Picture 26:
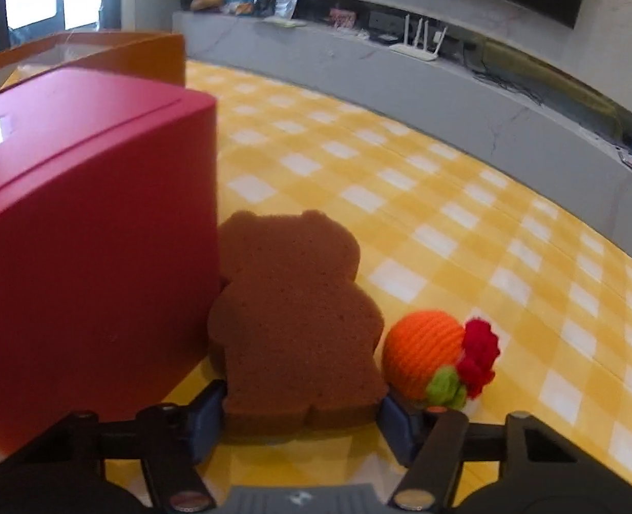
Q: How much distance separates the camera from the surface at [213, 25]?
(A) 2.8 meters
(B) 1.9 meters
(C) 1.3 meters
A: B
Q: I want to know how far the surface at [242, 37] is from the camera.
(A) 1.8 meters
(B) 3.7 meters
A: A
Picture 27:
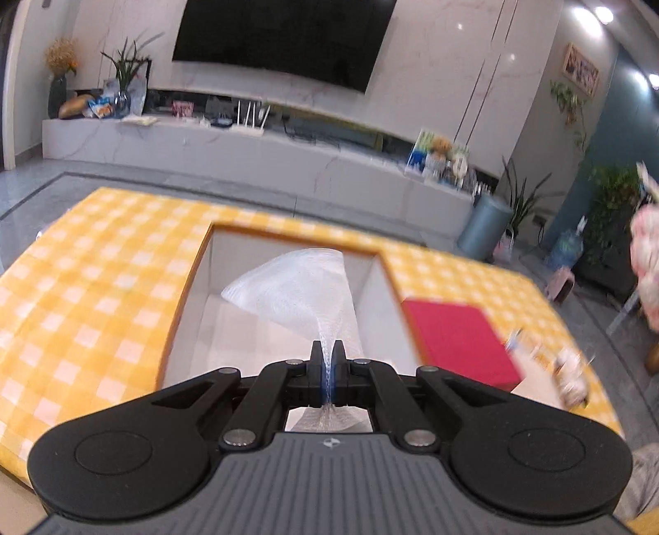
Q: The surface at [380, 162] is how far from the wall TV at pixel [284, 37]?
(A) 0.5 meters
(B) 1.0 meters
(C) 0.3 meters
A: B
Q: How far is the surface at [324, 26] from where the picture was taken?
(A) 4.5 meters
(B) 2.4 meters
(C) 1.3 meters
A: C
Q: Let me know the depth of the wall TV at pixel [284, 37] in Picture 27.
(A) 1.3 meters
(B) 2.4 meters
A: A
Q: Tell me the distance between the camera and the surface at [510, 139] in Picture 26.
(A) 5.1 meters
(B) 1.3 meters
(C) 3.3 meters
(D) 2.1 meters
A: B
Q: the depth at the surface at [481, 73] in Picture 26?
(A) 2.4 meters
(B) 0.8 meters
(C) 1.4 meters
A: C
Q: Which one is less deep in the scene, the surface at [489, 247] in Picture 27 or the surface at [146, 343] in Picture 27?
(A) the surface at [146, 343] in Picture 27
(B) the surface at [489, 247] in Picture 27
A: A
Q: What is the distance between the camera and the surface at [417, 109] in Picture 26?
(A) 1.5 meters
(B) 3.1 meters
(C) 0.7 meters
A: A
